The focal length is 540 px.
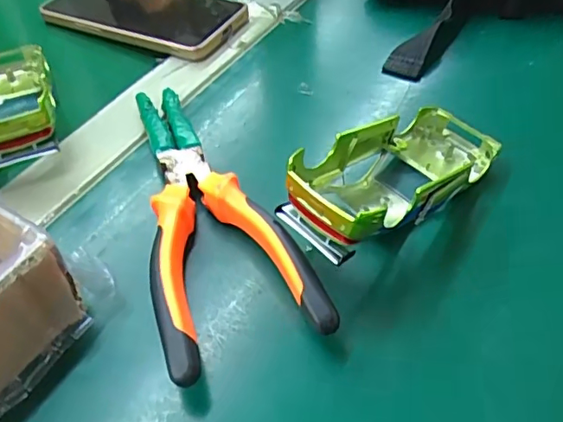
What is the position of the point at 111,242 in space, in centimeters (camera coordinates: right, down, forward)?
(-9.0, 1.7, 28.4)

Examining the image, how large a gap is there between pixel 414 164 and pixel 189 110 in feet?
0.49

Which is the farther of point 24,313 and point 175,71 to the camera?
point 175,71

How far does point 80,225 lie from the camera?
28.8 cm

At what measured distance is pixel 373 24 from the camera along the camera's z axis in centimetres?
42.7

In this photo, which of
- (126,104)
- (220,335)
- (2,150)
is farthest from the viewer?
(126,104)

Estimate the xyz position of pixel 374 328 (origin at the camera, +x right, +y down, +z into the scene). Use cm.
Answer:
(4.3, 5.4, 25.0)

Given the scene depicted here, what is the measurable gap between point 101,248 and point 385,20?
0.29 metres

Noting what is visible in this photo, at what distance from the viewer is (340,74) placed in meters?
0.38

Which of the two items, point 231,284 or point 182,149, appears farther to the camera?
point 182,149

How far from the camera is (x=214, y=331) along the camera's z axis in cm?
24.9

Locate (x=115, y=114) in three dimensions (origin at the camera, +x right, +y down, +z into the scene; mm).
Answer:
(-105, -61, 340)

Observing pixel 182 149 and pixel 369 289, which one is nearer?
pixel 369 289

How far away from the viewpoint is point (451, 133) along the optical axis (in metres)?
0.33

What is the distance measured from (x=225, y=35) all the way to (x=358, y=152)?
16.5cm

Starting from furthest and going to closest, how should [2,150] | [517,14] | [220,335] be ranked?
1. [517,14]
2. [2,150]
3. [220,335]

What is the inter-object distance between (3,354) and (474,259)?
22.3cm

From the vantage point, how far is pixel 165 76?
1.201 ft

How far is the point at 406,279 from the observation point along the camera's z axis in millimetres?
270

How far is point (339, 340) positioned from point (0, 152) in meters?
0.21

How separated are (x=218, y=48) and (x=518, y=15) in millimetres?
233

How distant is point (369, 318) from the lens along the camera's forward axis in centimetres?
25.3

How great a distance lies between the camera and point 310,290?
9.31 inches
